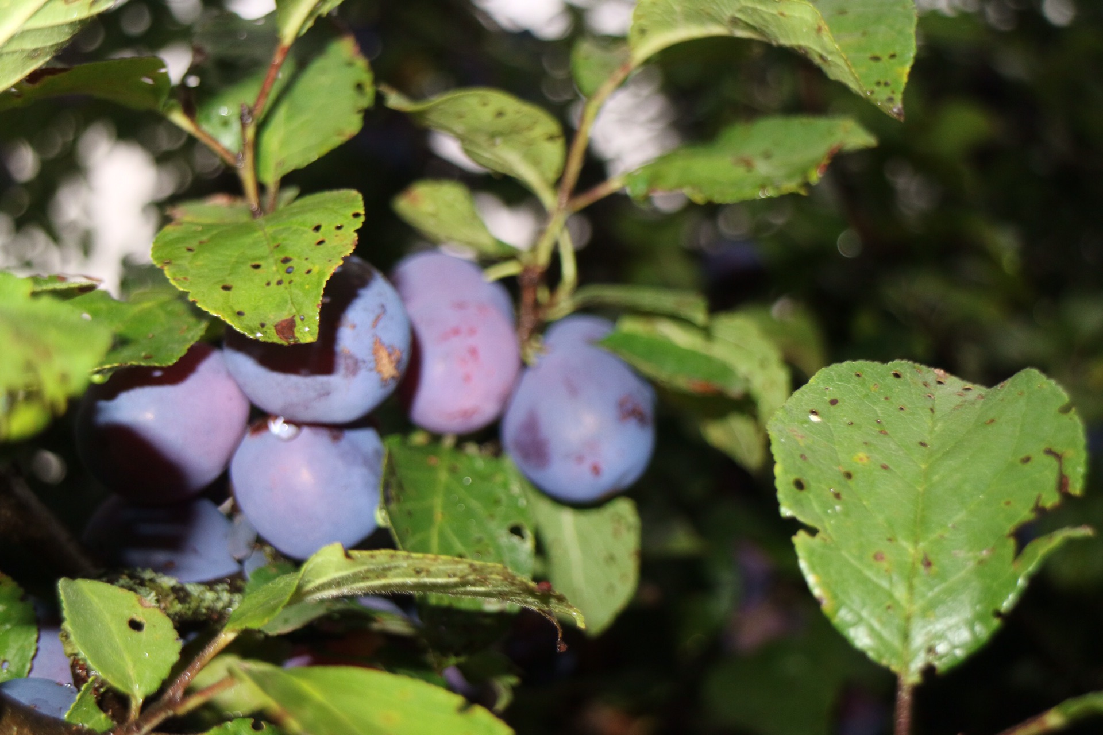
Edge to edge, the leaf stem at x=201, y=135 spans 0.2 cm.
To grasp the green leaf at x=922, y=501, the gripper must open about 4.6 cm.
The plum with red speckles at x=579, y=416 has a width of 3.2 cm.
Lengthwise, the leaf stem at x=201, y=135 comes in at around 1.7 cm.
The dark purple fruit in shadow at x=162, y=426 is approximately 2.9 cm in width.
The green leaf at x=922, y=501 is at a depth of 18.2 cm.
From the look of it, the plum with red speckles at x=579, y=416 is 24.3 cm from the camera.
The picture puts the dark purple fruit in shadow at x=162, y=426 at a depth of 19.9 cm.
